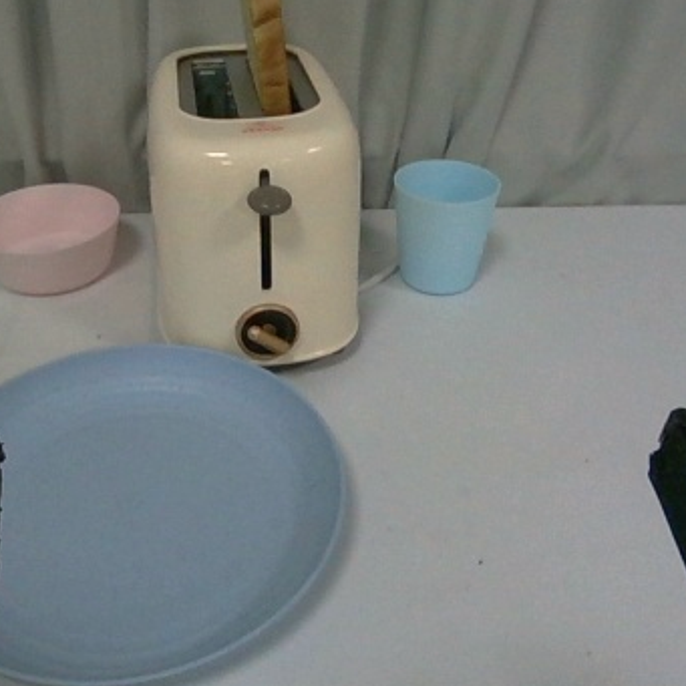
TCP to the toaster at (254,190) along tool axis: 33cm
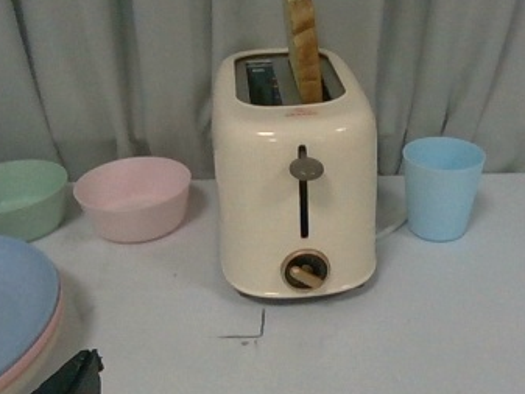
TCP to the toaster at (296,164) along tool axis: 32cm
